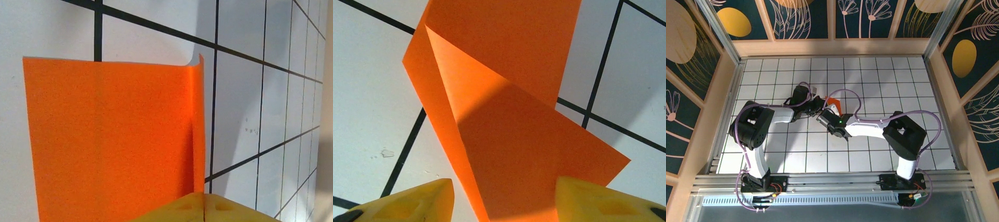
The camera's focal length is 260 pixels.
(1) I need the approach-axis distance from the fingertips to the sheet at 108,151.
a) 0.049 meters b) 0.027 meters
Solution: b)
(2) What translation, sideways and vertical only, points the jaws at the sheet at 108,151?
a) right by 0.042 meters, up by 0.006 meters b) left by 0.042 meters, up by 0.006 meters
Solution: b)
